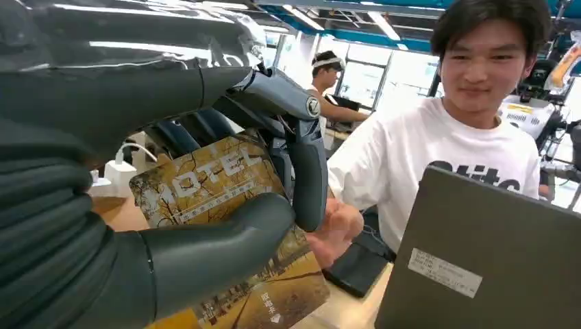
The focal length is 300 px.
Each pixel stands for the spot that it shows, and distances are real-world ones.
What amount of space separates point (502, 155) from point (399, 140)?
19.9 centimetres

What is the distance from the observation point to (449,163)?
599mm

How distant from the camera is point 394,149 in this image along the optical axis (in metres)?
0.631

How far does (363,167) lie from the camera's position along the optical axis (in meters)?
0.632

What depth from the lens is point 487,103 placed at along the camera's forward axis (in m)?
0.566

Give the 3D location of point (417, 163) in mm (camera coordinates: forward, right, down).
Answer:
(614, 250, -13)

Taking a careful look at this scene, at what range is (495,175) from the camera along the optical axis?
23.08 inches

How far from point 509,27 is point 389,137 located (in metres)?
0.273

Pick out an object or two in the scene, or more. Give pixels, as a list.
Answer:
- card [205, 193]

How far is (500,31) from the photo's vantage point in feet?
1.621

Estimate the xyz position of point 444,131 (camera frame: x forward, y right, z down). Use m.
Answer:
(0.603, 0.301, -0.078)

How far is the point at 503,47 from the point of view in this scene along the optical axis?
50.4 cm

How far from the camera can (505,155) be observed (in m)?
0.582
